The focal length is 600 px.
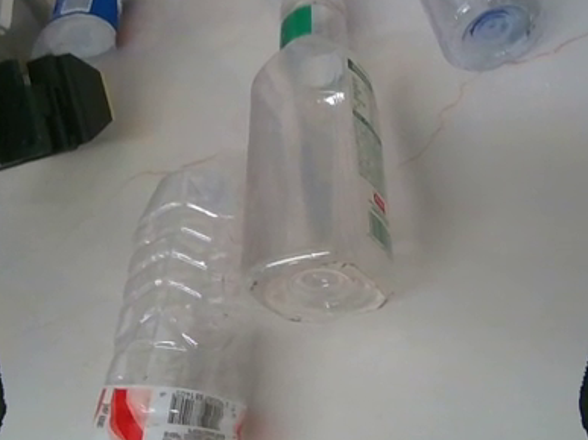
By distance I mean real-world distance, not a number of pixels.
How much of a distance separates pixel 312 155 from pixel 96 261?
0.197 meters

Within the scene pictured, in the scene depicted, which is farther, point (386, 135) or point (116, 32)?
point (116, 32)

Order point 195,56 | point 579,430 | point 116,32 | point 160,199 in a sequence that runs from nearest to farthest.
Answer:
point 579,430, point 160,199, point 195,56, point 116,32

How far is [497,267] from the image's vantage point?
0.273 meters

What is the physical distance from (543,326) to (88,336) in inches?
10.27

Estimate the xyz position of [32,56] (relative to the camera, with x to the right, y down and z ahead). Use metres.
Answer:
(-0.214, -0.133, 0.472)

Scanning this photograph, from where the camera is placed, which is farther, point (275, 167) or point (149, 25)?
point (149, 25)

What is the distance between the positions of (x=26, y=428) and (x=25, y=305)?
86 millimetres

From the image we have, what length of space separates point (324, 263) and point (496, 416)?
0.304ft

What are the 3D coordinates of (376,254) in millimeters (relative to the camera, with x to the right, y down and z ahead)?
(34, 14, 250)

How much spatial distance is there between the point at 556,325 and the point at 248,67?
0.261 metres

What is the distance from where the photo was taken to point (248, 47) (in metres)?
0.422

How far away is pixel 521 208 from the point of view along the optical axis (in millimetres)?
279

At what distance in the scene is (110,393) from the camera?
0.267 metres

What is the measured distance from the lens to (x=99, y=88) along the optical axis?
1.327 feet

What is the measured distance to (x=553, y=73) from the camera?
300mm

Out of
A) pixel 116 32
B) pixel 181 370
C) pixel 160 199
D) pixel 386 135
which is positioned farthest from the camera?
pixel 116 32

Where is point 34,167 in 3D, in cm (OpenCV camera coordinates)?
(-21.3, -4.3, 48.3)

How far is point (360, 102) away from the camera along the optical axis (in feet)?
0.957

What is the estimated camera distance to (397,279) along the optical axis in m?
0.293

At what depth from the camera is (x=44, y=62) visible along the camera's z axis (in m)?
0.363

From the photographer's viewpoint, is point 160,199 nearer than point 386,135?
Yes

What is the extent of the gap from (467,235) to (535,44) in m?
0.112
